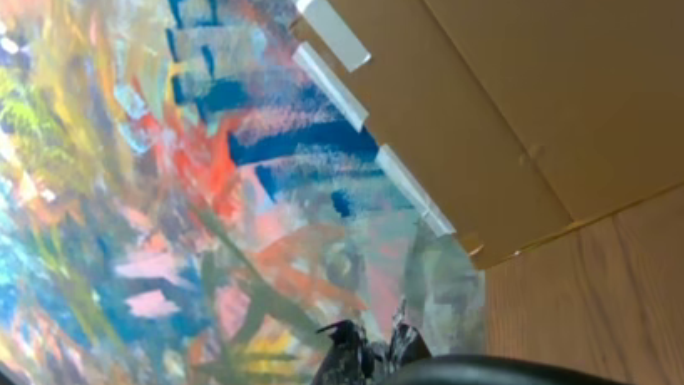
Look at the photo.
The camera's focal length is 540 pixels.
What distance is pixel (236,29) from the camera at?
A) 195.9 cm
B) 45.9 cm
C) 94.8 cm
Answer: C) 94.8 cm
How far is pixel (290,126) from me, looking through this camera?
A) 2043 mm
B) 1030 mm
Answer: B) 1030 mm
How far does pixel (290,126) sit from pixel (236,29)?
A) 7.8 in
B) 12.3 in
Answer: A) 7.8 in
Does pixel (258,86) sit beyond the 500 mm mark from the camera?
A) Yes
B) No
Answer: A) Yes
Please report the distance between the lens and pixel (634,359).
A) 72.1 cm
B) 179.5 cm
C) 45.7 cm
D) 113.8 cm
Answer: A) 72.1 cm
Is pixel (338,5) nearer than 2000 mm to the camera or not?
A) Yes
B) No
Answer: A) Yes
